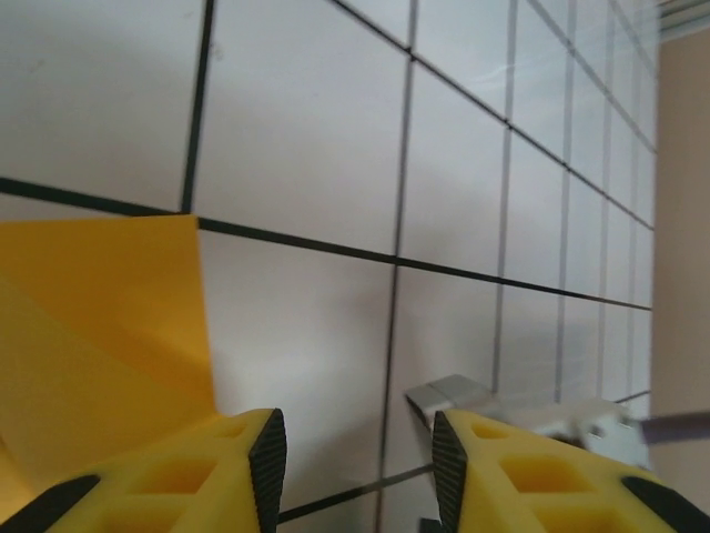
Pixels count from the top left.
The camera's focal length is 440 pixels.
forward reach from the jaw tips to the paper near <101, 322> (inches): 1
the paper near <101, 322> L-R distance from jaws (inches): left by 3
